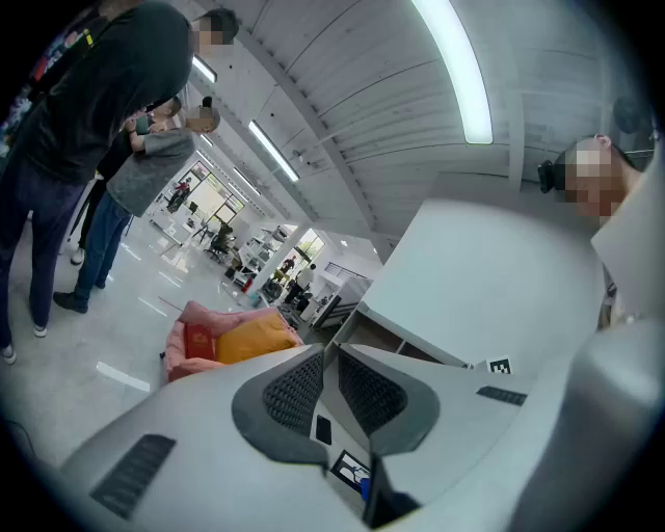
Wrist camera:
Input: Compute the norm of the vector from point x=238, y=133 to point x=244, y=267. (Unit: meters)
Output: 3.32m.
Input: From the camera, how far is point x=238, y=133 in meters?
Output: 2.46m.
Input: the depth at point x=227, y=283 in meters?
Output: 3.53m.
